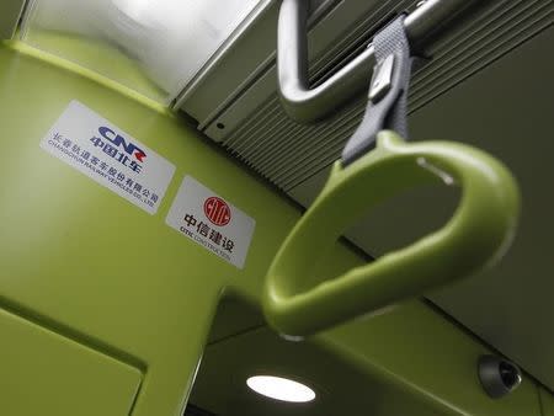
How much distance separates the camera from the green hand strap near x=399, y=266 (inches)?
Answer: About 18.4 in.
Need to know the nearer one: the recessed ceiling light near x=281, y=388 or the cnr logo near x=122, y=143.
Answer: The cnr logo.
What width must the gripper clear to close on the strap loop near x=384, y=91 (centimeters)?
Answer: About 2.9 cm.
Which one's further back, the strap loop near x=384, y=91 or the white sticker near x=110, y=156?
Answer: The white sticker.
